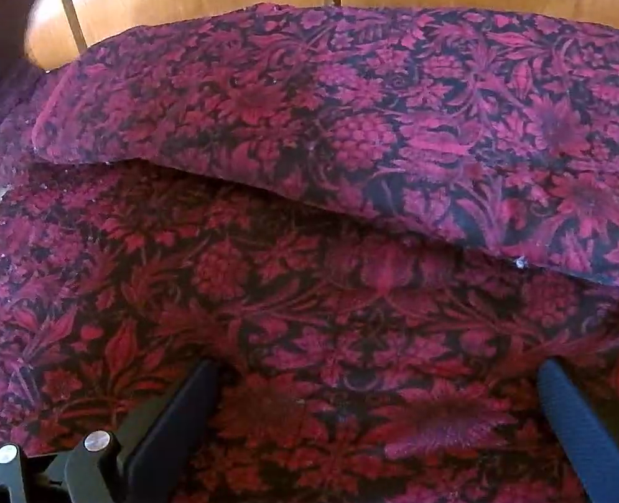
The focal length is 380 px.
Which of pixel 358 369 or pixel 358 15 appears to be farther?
pixel 358 15

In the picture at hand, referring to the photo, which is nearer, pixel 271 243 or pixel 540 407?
pixel 540 407

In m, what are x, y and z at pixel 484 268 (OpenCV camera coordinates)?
(0.058, 0.006, 0.117)

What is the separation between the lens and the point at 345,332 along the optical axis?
11.4 centimetres

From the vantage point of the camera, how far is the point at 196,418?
9.6cm

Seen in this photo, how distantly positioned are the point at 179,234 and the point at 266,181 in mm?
40

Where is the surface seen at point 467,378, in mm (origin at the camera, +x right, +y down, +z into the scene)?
(45, 37, 99)

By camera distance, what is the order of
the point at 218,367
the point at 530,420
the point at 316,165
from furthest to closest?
the point at 316,165 > the point at 218,367 > the point at 530,420

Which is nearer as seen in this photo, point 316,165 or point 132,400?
point 132,400

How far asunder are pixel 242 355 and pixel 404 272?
0.058 m

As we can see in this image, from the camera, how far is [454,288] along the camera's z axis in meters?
0.116

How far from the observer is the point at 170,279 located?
0.132 m

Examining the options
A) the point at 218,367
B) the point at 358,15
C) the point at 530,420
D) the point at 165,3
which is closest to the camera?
the point at 530,420

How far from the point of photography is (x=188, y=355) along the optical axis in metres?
0.115

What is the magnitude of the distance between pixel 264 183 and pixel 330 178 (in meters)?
0.025

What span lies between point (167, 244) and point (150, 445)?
0.083m

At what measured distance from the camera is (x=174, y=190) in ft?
0.521

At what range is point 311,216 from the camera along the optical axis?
140mm

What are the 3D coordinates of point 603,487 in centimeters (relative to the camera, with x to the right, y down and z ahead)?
(6.1, 5.3, 5.3)

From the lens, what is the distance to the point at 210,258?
5.33 inches

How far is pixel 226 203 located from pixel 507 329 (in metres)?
0.113

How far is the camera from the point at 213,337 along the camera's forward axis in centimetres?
11.8

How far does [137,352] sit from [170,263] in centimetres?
3.6
